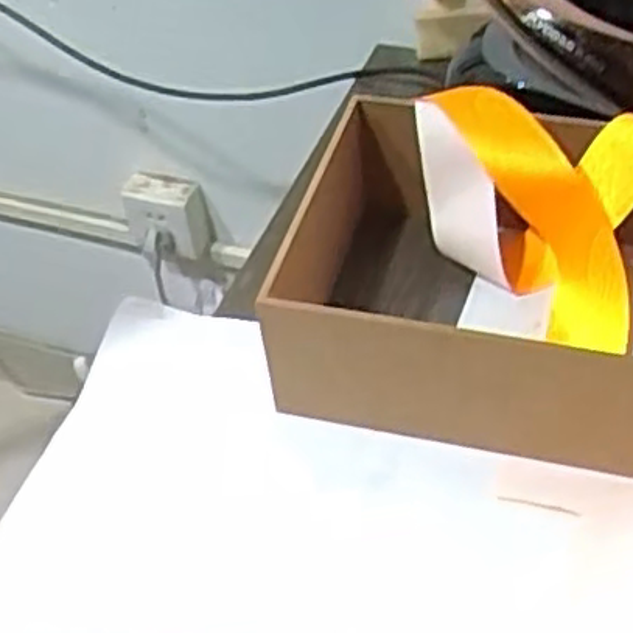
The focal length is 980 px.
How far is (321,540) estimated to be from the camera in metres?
0.562

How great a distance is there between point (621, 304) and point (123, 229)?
26.99 inches

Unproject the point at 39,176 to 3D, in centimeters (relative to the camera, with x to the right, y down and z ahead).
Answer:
(-31.9, -16.1, 115.7)

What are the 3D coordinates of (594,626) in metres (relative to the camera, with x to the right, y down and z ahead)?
(0.147, 0.163, 0.505)

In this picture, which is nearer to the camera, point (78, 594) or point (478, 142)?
point (78, 594)

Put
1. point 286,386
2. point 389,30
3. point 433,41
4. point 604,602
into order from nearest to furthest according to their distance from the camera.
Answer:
point 604,602, point 286,386, point 433,41, point 389,30

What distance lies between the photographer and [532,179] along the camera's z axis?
67.8cm

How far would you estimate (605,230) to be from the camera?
662 mm

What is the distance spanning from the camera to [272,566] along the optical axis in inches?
21.78

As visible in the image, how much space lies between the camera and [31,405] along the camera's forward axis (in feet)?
4.938

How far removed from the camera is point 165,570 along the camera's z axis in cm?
56.6

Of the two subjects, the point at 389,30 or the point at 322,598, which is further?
the point at 389,30

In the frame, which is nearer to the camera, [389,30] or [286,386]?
[286,386]

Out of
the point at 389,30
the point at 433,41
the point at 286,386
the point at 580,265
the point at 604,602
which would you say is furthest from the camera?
the point at 389,30

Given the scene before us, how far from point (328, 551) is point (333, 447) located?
0.243 feet

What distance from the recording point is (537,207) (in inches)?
26.96

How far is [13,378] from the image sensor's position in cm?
149.2

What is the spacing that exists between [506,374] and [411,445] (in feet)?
0.281

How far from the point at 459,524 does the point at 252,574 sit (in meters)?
0.122

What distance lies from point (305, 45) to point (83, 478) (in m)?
0.686

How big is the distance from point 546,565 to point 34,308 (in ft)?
3.238

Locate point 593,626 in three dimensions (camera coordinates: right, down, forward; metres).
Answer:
(0.146, 0.164, 0.505)

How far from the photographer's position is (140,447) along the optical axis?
0.609 m
